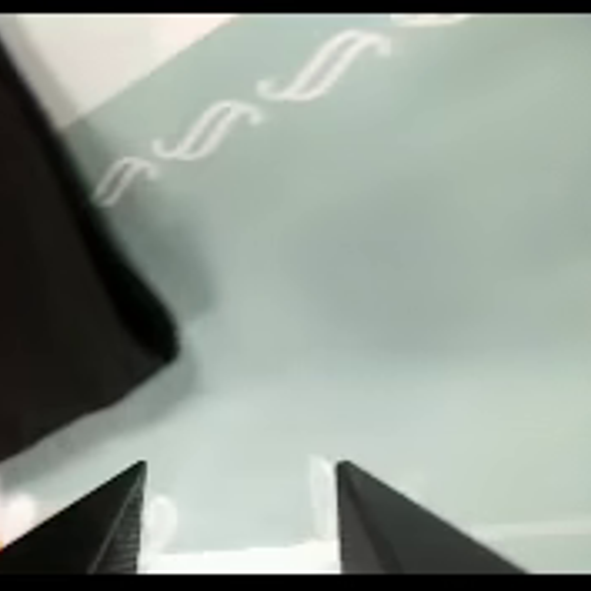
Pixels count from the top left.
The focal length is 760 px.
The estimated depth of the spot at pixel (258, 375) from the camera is 21 centimeters.
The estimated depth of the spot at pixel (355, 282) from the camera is 19 centimeters.
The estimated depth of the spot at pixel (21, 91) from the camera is 21 centimeters.
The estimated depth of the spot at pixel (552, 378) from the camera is 17 centimeters.
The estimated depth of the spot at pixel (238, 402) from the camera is 22 centimeters.
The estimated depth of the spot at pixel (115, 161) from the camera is 21 centimeters.
